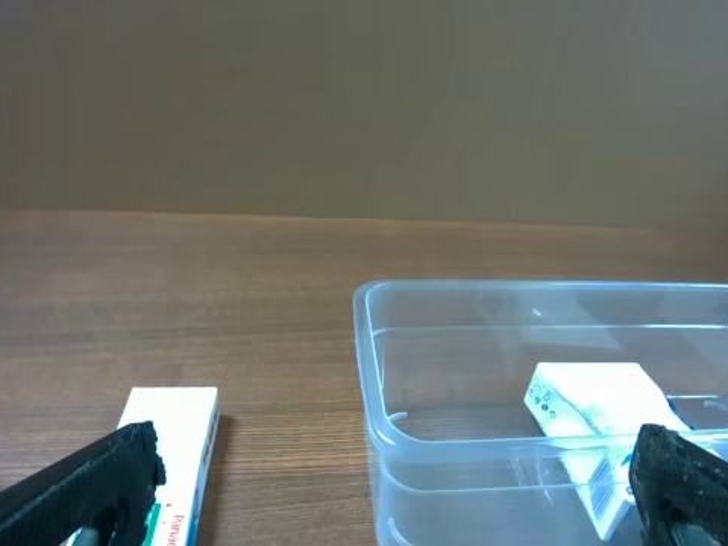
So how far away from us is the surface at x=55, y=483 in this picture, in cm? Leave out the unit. 7.2
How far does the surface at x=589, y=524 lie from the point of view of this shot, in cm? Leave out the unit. 23.8
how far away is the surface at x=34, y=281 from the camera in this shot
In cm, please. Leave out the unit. 45.9
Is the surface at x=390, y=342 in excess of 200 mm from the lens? Yes.
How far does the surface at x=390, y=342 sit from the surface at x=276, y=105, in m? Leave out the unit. 0.348
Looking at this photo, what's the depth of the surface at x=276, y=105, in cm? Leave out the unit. 54.7
